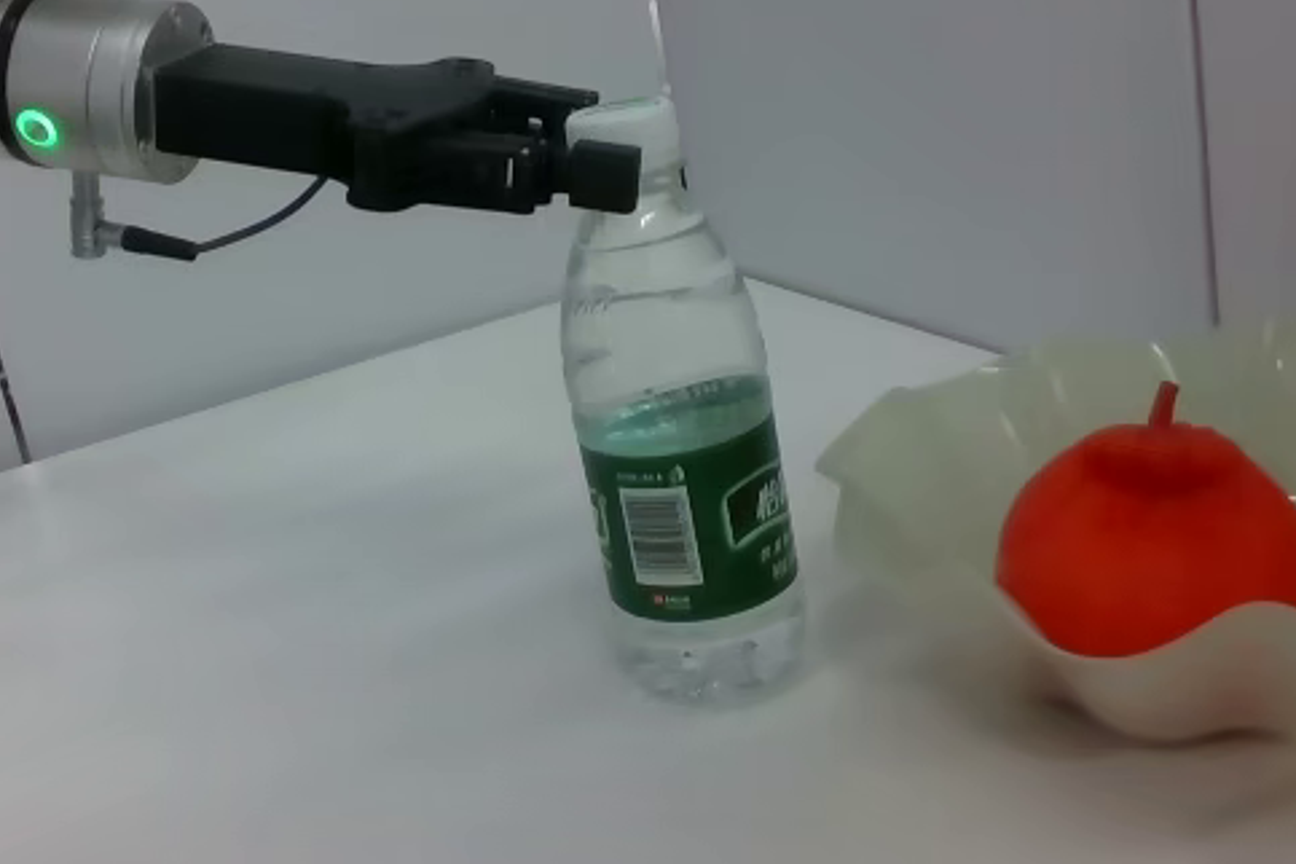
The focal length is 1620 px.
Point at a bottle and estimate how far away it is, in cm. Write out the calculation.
Location: (664, 358)
Opposite edges: (619, 102), (723, 697)
Size in the image = √((723 - 619)² + (697 - 102)²) = 604 px
True size ≈ 18.2 cm
Distance = focal length · true size / size in the image = 1620 · 18.2 / 604 = 48.8 cm
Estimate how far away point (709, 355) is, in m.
0.46
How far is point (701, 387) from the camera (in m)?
0.46
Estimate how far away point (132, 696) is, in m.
0.58
